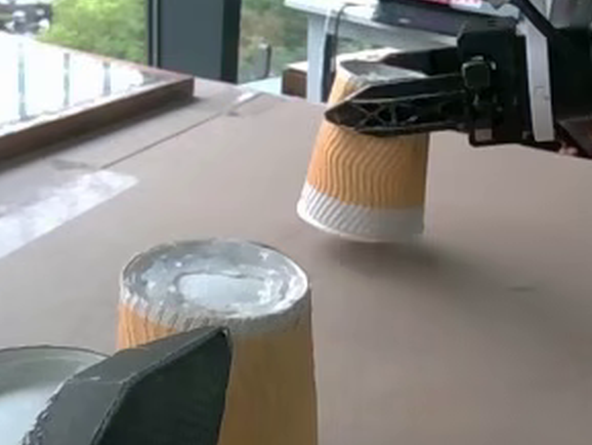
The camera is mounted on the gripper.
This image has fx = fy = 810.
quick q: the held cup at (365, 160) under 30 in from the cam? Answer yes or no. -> Yes.
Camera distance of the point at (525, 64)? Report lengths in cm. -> 38.3 cm.
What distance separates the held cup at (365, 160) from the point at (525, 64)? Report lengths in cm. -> 9.7 cm.
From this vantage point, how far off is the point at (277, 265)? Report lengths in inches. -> 9.9 in.
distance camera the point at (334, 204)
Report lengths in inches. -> 17.2 in.
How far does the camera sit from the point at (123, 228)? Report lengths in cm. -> 47.5 cm.
